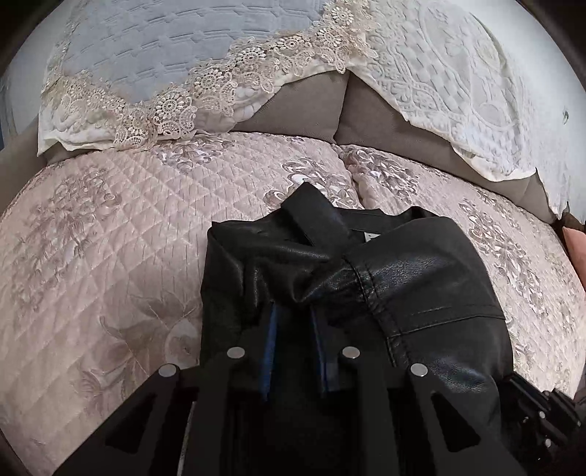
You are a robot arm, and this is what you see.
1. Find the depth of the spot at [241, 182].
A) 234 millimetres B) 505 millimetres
A
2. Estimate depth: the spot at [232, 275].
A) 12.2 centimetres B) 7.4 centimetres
A
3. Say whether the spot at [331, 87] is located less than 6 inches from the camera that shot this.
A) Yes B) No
B
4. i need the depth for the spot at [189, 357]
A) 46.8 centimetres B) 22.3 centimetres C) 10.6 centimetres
C
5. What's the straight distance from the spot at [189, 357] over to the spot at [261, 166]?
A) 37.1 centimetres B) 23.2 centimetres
B
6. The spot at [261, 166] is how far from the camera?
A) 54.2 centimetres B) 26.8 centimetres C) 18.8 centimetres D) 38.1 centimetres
B
